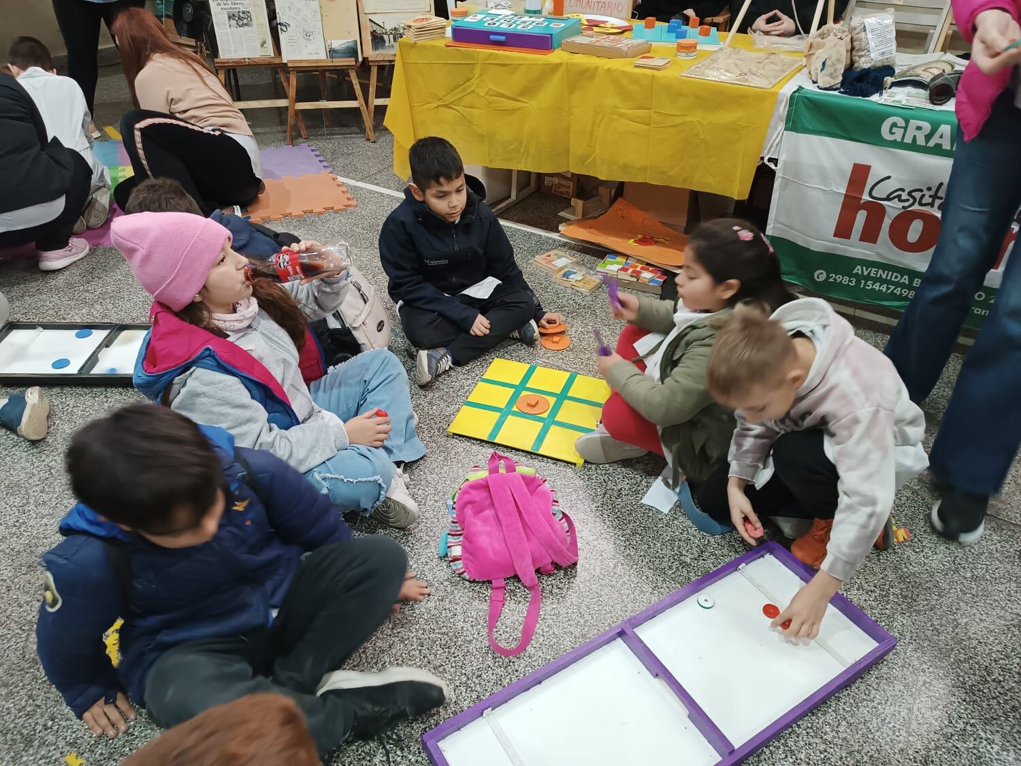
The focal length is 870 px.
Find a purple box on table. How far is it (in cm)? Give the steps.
Pixel: (514, 30)
Endpoints: (450, 30), (580, 30)
Size in pixels = 580 − 450 = 130 px
Physical size ≈ 41.5 cm
Depth = focal length × physical size / size in pixels = 870 × 41.5 / 130 = 277.7 cm
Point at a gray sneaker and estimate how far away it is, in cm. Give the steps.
Pixel: (606, 447)
Endpoints: (575, 442), (646, 453)
Size in pixels = √((646 − 575)² + (453 − 442)²) = 72 px
Physical size ≈ 17.2 cm
Depth = focal length × physical size / size in pixels = 870 × 17.2 / 72 = 207.8 cm
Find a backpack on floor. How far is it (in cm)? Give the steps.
Pixel: (508, 536)
Endpoints: (495, 453), (520, 653)
Size in pixels = √((520 − 495)² + (653 − 453)²) = 202 px
Physical size ≈ 43.1 cm
Depth = focal length × physical size / size in pixels = 870 × 43.1 / 202 = 185.6 cm
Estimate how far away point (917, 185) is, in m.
2.23
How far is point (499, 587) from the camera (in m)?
1.79
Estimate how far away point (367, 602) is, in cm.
157.5
